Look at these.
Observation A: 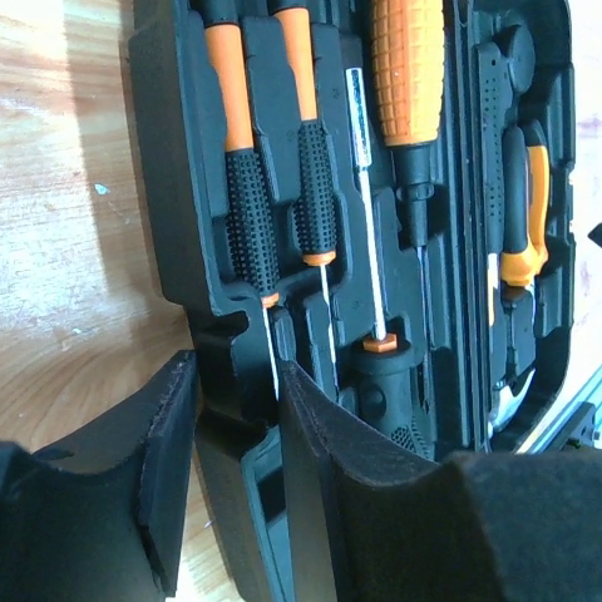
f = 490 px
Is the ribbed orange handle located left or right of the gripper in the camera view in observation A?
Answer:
Right
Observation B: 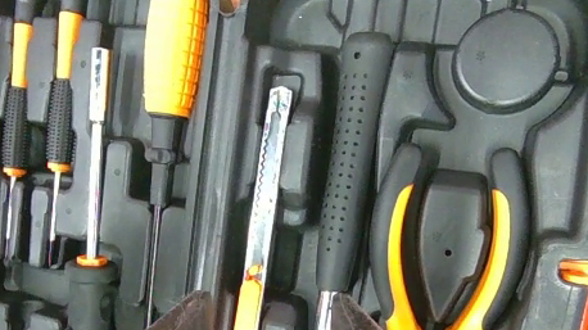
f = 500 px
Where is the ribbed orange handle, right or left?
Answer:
Left
